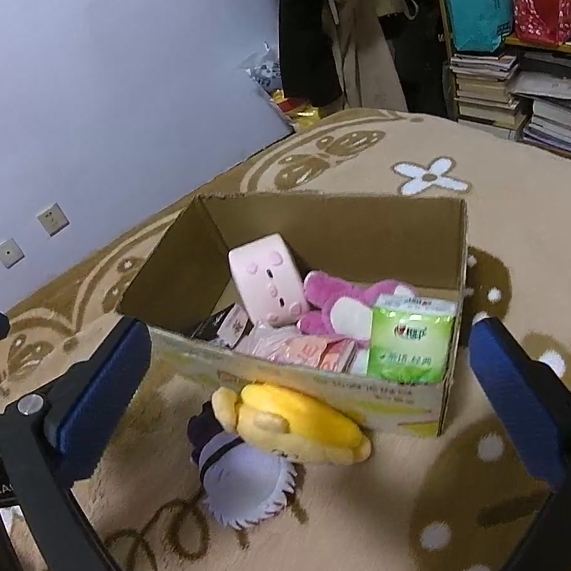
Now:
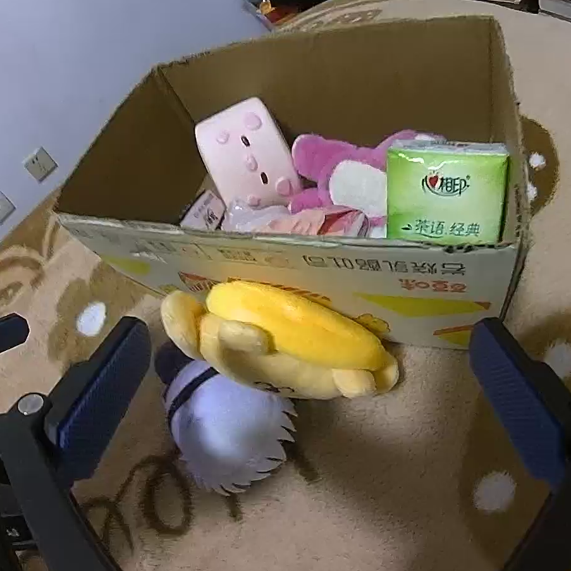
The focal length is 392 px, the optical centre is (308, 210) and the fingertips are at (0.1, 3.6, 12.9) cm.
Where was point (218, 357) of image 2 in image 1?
[249, 434]
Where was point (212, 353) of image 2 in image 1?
[245, 431]
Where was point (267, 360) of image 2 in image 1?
[282, 437]
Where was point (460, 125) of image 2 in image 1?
[433, 270]
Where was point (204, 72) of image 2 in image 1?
[238, 209]
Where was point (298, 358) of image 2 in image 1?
[303, 437]
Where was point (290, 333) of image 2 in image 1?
[300, 421]
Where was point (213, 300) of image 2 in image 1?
[247, 395]
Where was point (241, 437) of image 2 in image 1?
[255, 487]
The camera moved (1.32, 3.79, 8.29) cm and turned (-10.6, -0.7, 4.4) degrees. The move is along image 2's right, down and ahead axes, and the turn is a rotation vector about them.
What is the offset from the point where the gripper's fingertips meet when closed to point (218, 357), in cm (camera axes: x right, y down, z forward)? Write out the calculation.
Same point in image 1: (249, 434)
Lens distortion: large, but it has little effect on this depth
Without the rotation = (249, 434) rotated by (10.6, 0.7, -4.4) degrees = (272, 349)
Parallax in x = 272 - 218 = 54 px
Pixels from centre = 272 - 308 = -36 px
Depth = (focal length · move right - pixels from centre · move ahead) / parallax = (392 · 1.32 - (-36) · 8.29) / 54 = (517.44 - (-298.44)) / 54 = 815.88 / 54 = 15.1 cm
Right of the camera ≈ -3.7 cm
Down from the camera ≈ 6.1 cm
From the fingertips = (right, down, depth) - fingertips = (-3.7, 6.1, 15.1) - (0.1, 3.6, 12.9) = (-3.8, 2.5, 2.2) cm
Is that point where the fingertips would close? no
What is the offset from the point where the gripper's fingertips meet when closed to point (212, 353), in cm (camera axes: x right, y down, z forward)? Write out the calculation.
Same point in image 1: (245, 431)
Lens distortion: large, but it has little effect on this depth
Without the rotation = (245, 431) rotated by (10.6, 0.7, -4.4) degrees = (268, 347)
Parallax in x = 268 - 212 = 56 px
Pixels from centre = 268 - 308 = -40 px
Depth = (focal length · move right - pixels from centre · move ahead) / parallax = (392 · 1.32 - (-40) · 8.29) / 56 = (517.44 - (-331.6)) / 56 = 849.04 / 56 = 15.2 cm
Right of the camera ≈ -4.0 cm
Down from the camera ≈ 6.0 cm
From the fingertips = (right, down, depth) - fingertips = (-4.0, 6.0, 15.2) - (0.1, 3.6, 12.9) = (-4.1, 2.4, 2.3) cm
Is that point where the fingertips would close? no
